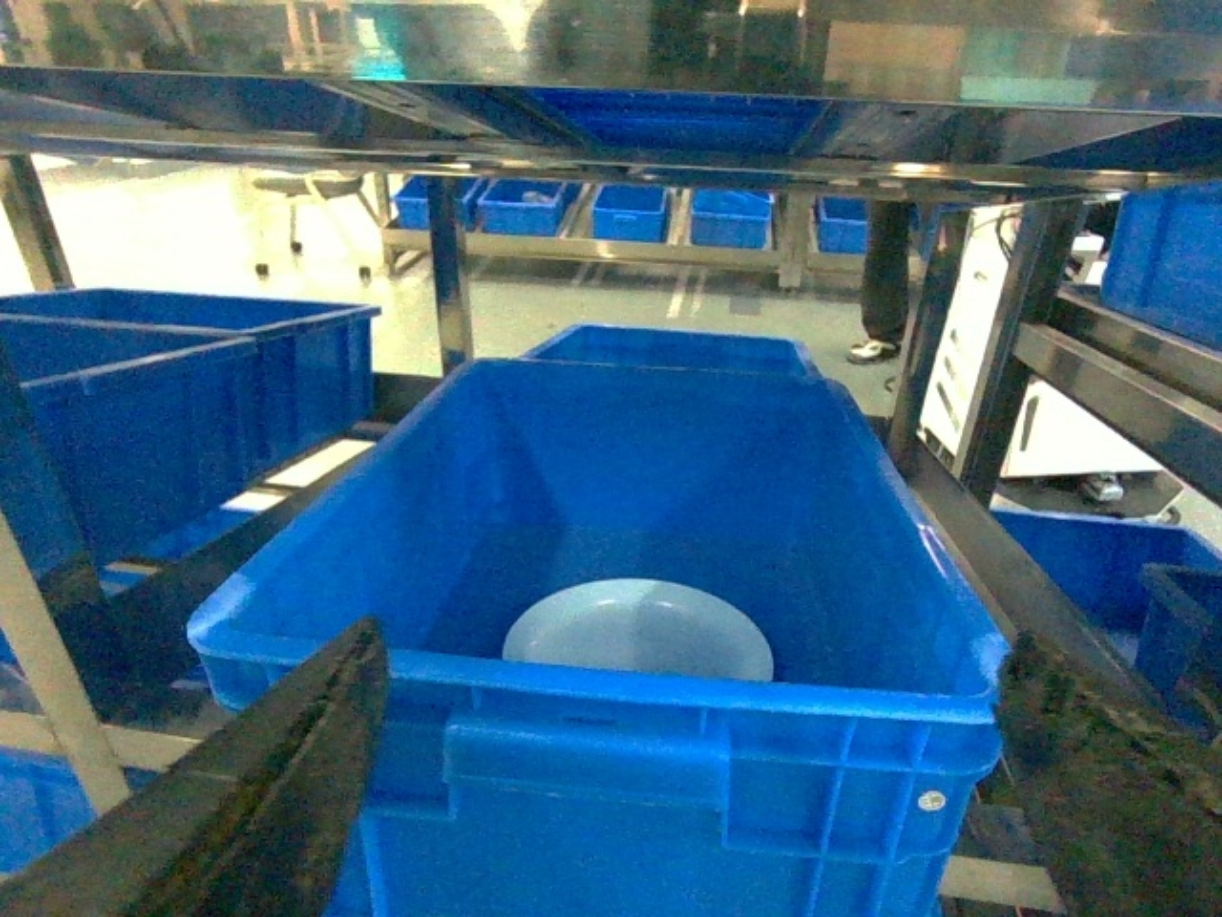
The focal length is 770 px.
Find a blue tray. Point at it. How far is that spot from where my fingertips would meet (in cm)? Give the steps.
Where the fingertips would meet: pixel (692, 650), depth ≈ 10.1 cm
Blue tray: pixel (592, 793), depth ≈ 27.5 cm
Forward = object depth - fingertip depth = 27.5 - 10.1 = 17.4 cm
Right of the fingertips ≈ -2.0 cm
Down from the fingertips ≈ 9.1 cm
Distance = √(forward² + right² + down²) = √(17.4² + (-2.0)² + 9.1²) = 19.7 cm
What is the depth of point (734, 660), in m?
0.54
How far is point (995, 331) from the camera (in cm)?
91.5
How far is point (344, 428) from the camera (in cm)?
108.5
